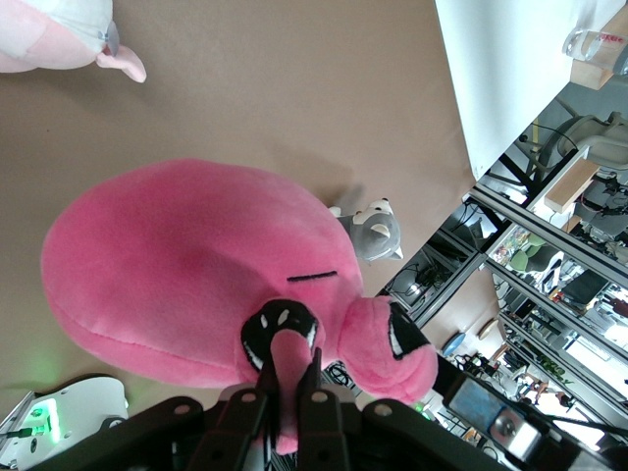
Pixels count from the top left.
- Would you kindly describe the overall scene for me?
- A large pink plush toy sits at the black gripper on a plain tan tabletop, with a small grey-and-white plush behind it and part of a pale pink-and-white one at the top left. A white device with a glowing green light is at the lower left. On the right, beyond a metal frame, is a cluttered room with chairs and equipment.
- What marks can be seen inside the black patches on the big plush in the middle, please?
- White, pointed tooth-like shapes.
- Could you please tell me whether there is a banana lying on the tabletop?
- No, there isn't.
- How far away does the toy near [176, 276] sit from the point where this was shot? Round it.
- 0.17 metres
